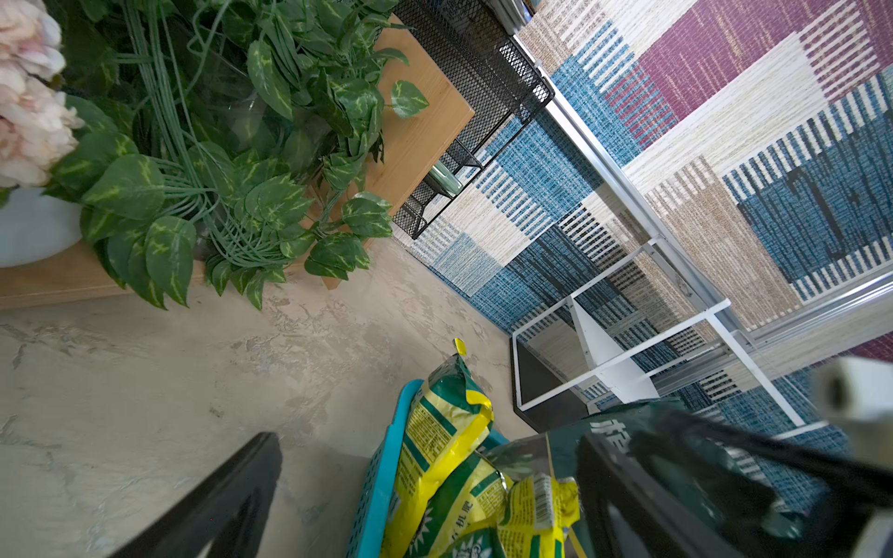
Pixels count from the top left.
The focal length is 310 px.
lateral correction for the yellow bag at pixel x=451, y=413 (cm):
1.6 right
jaw tips to the yellow bag at pixel x=451, y=413 forward along the gripper's pointing direction (cm):
12.1
